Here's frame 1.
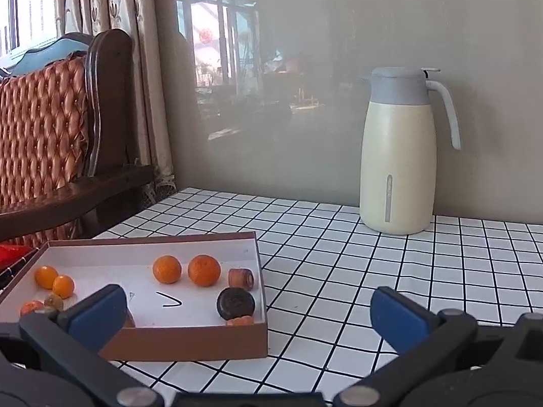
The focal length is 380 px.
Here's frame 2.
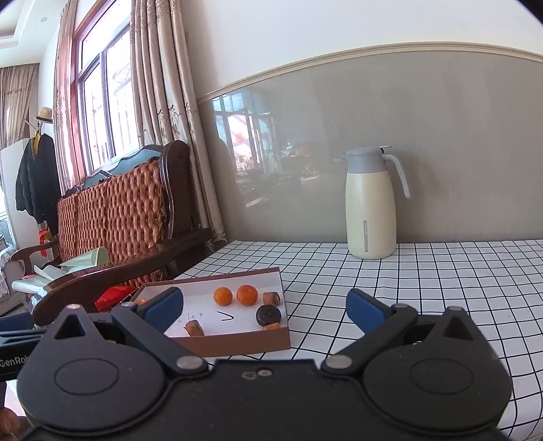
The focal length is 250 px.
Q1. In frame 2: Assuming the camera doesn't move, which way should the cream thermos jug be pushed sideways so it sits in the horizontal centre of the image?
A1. left

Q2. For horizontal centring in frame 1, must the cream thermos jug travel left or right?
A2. left

